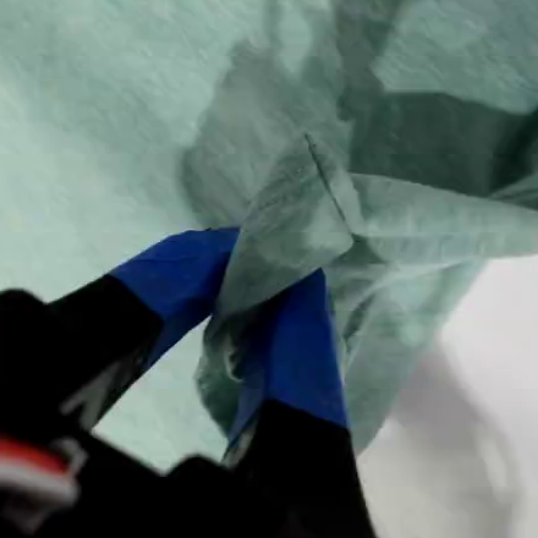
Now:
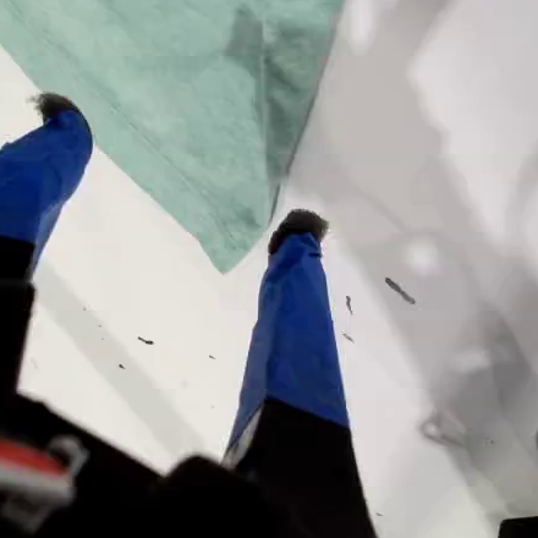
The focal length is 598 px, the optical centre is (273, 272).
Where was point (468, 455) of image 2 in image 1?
out of view
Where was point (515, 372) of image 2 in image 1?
out of view
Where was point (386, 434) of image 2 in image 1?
out of view
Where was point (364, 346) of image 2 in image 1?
out of view
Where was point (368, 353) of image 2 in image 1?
out of view
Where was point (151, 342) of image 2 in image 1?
out of view
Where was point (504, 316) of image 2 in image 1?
out of view
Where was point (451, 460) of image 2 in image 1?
out of view
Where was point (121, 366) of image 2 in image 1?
out of view
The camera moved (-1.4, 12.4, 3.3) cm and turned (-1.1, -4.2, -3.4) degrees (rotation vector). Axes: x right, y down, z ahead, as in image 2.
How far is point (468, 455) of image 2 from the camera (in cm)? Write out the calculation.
In image 1: out of view, so can't triangulate
Depth ≈ 26.7 cm
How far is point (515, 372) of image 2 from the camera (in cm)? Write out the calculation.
In image 1: out of view, so can't triangulate
Depth ≈ 24.2 cm
